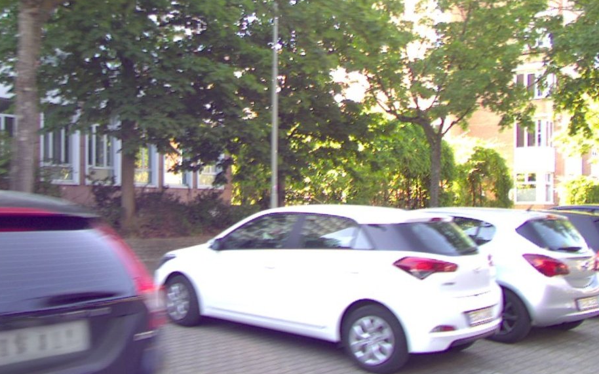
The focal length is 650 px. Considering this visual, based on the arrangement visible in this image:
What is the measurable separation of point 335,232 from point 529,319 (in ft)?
8.83

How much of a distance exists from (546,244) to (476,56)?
9504 mm

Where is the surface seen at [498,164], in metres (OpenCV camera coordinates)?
(11.71, -1.24, 43.13)

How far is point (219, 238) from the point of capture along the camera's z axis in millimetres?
7231

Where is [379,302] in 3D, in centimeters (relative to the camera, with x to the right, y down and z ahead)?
(69, 101, 615)

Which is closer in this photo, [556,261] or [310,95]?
[556,261]

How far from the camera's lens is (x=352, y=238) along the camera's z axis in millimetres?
6484

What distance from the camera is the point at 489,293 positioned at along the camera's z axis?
6.54m

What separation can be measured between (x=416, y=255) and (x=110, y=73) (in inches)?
382

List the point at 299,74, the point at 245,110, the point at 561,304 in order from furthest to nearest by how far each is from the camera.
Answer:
the point at 299,74 > the point at 245,110 > the point at 561,304

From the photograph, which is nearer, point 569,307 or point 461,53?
point 569,307

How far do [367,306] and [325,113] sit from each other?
14825mm

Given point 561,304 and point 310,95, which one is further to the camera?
point 310,95

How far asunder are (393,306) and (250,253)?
1.74 metres

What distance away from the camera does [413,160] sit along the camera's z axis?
109ft

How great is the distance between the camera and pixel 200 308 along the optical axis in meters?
7.54

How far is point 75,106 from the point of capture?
1465 cm

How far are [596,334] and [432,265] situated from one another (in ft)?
11.8

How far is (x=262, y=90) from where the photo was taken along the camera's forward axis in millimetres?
16872

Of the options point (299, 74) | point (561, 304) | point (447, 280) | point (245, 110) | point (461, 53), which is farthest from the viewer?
point (299, 74)

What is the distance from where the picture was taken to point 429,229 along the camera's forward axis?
20.9 ft

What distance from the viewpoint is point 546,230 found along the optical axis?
8105mm

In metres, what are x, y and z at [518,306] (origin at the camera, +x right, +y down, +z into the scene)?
(2.37, 1.30, 7.93)
